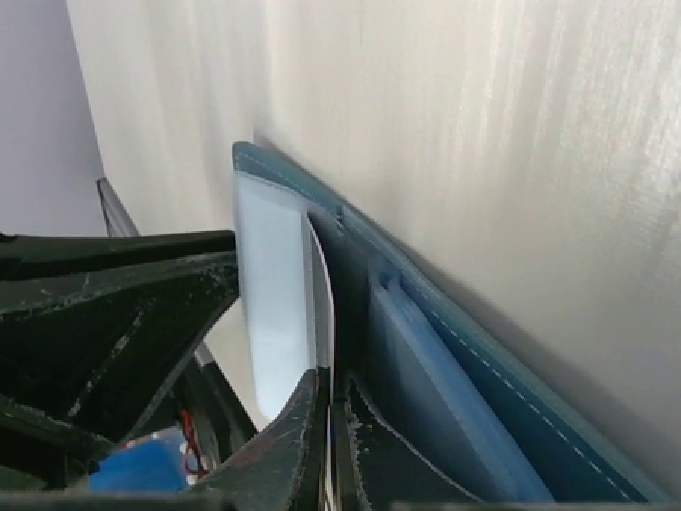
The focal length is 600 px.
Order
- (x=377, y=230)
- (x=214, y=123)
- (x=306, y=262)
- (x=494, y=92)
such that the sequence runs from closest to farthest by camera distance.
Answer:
1. (x=494, y=92)
2. (x=377, y=230)
3. (x=306, y=262)
4. (x=214, y=123)

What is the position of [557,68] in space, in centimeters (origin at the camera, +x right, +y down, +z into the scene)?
(2.9, -2.5, 8.0)

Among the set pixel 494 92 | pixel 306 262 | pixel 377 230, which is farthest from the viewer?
pixel 306 262

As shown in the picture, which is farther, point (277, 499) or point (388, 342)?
point (388, 342)

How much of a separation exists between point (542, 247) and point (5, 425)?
0.561ft

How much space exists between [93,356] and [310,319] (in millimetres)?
78

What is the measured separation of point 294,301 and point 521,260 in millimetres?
91

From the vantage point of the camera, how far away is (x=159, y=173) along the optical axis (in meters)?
0.342

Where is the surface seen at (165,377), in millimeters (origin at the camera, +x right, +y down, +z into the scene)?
(-62, 43, 207)

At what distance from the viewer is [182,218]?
1.045 ft

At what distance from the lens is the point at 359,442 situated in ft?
0.307

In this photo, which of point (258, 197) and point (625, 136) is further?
point (258, 197)

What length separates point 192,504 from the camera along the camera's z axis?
1.29 inches

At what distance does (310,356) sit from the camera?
0.175 metres

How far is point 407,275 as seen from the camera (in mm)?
121

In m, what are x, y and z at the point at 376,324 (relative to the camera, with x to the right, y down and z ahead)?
(0.008, 0.015, 0.126)

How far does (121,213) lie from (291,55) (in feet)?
1.416

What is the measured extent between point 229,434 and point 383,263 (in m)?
0.250

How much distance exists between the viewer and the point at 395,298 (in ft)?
0.392

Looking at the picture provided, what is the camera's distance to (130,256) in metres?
0.200

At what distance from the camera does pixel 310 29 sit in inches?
5.48

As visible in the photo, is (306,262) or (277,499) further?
(306,262)

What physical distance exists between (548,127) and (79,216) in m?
0.656
